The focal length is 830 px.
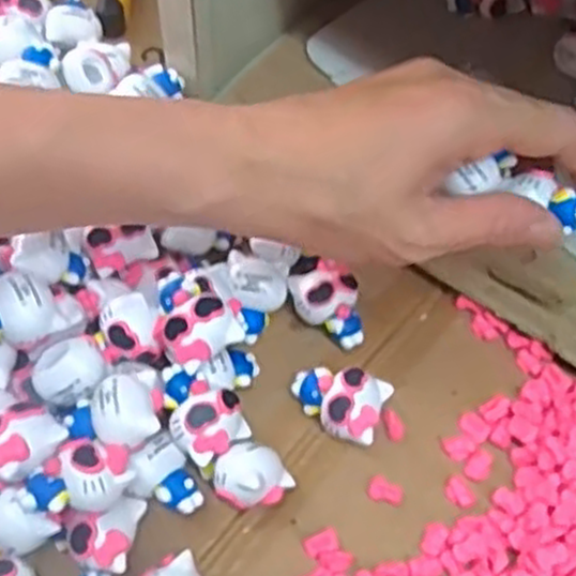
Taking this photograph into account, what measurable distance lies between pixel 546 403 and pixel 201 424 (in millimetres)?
134

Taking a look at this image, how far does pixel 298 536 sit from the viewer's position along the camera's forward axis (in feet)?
0.972

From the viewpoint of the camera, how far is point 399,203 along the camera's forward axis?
26.1 centimetres

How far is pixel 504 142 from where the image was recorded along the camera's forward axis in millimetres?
266

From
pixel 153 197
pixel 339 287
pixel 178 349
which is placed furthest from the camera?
pixel 339 287

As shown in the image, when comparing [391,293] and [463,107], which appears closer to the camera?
[463,107]

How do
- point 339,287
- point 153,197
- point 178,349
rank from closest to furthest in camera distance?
point 153,197, point 178,349, point 339,287

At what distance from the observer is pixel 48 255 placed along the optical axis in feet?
0.996

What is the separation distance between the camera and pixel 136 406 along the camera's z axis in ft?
0.910

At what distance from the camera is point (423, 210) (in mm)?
267

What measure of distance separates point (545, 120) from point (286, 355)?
0.443ft

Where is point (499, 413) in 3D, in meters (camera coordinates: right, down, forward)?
(0.081, 0.048, 0.316)

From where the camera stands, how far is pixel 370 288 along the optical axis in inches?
13.86

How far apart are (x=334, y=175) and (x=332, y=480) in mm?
120

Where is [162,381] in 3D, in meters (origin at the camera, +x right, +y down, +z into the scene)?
(-0.045, 0.033, 0.295)

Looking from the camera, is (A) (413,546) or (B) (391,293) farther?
(B) (391,293)

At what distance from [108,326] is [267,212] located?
0.080 metres

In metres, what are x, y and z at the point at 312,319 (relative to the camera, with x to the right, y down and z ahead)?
(0.010, 0.012, 0.328)

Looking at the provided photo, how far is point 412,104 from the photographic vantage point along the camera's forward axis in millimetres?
261

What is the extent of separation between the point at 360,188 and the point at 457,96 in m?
0.045

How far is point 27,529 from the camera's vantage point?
0.876 feet

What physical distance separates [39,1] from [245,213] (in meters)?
0.212

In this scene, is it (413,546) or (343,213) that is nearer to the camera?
(343,213)
